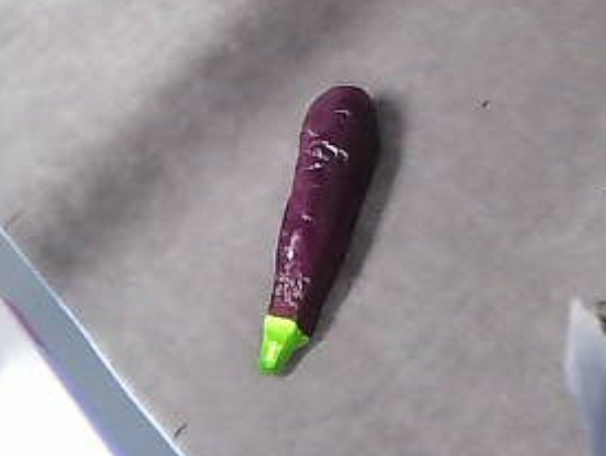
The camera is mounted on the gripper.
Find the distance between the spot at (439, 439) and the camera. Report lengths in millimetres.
Depth: 487mm.
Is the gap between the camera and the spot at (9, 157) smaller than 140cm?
yes
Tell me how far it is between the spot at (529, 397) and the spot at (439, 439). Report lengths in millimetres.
It's about 47mm.
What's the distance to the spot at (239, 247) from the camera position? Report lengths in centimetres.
Its depth is about 59.2cm.
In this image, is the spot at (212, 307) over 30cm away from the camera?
yes
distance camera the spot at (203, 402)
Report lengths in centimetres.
Depth: 55.0cm.
